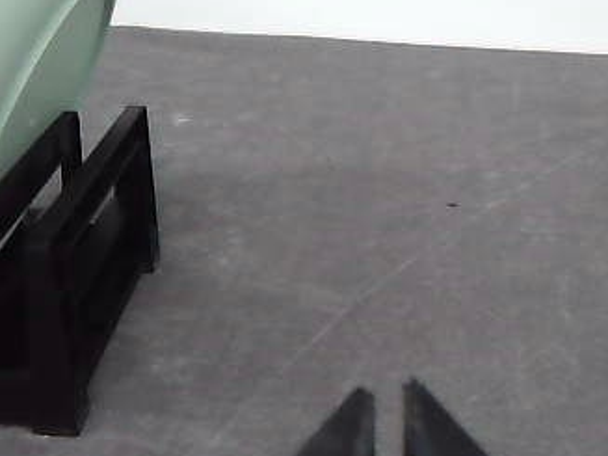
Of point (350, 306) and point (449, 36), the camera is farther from point (449, 36).
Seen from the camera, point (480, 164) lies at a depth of 50.4 cm.
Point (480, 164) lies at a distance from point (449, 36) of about 23.6 cm.
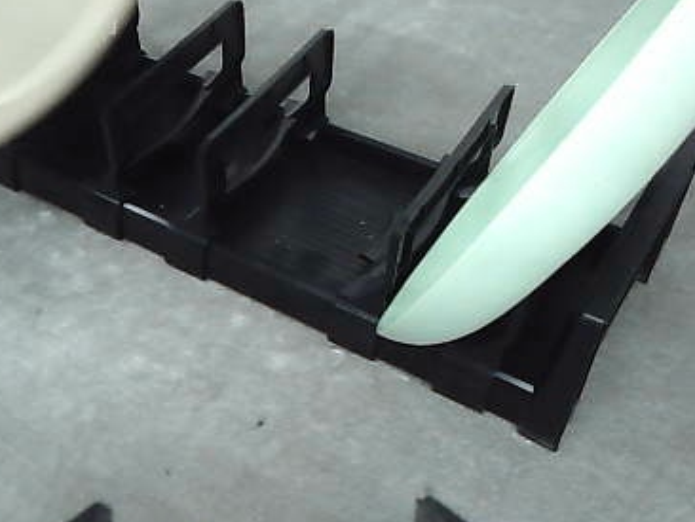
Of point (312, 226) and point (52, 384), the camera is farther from point (312, 226).
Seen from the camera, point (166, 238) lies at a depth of 40.3 cm.
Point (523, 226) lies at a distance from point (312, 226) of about 19.0 cm.
